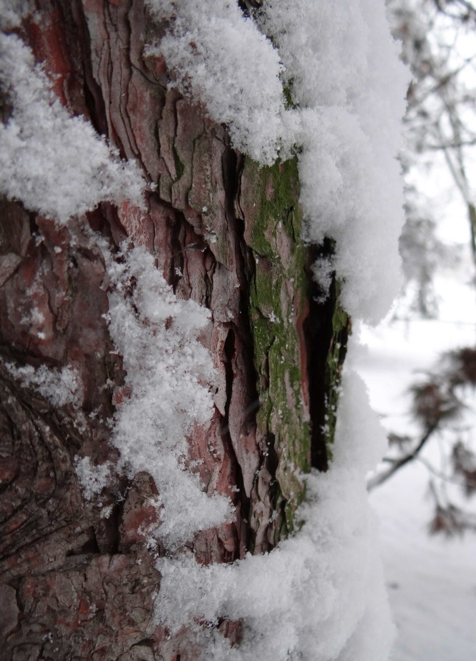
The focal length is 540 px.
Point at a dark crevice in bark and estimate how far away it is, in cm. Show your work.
Location: (320, 355)
Edge pixels: (319, 468), (327, 239)
Size in the image = sqrt((327 - 319)^2 + (468 - 239)^2) = 229 px
Real size ≈ 10.3 cm
Distance = focal length * real size / size in the image = 540 * 10.3 / 229 = 24.3 cm
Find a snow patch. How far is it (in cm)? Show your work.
Location: (162, 391)
Edge pixels: (138, 248), (188, 538)
Size in the image = sqrt((188 - 138)^2 + (538 - 248)^2) = 294 px
Real size ≈ 10.2 cm
Distance = focal length * real size / size in the image = 540 * 10.2 / 294 = 18.7 cm
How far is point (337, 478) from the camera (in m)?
0.249
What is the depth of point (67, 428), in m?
0.177
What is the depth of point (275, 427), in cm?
22.0
